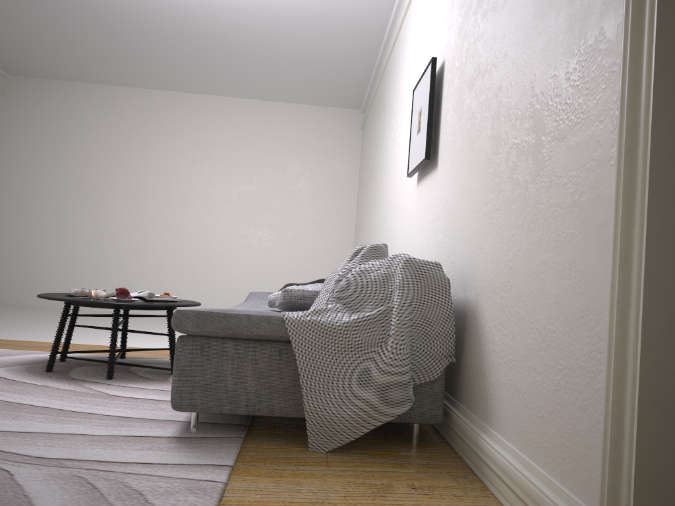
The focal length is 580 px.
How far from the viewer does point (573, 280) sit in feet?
4.82

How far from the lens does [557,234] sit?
1.58 m

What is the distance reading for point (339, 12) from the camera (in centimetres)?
557

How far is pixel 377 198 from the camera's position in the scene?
5987mm

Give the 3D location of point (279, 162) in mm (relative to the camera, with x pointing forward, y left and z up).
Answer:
(8527, 1184, 1333)

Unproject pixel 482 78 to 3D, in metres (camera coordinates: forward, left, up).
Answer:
(2.44, -0.51, 0.73)

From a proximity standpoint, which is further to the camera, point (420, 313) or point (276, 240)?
point (276, 240)

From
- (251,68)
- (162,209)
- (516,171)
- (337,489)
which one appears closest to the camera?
(337,489)

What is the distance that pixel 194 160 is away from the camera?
8416 mm

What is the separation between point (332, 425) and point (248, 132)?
694cm

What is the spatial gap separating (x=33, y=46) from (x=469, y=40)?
6403 millimetres

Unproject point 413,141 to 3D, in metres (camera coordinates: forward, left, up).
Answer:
(3.63, -0.33, 0.70)

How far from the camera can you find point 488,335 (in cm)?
210

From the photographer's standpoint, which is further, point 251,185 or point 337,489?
point 251,185

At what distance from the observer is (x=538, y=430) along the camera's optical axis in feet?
5.26

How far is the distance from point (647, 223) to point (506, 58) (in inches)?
46.3

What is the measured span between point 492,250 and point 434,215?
1.06 meters

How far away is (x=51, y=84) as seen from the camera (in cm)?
827

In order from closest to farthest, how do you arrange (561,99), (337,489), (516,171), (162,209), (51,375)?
1. (561,99)
2. (337,489)
3. (516,171)
4. (51,375)
5. (162,209)

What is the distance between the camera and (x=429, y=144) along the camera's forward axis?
3.20m

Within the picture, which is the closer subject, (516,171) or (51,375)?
(516,171)

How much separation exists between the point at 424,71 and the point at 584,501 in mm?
2654

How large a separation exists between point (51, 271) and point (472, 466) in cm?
770
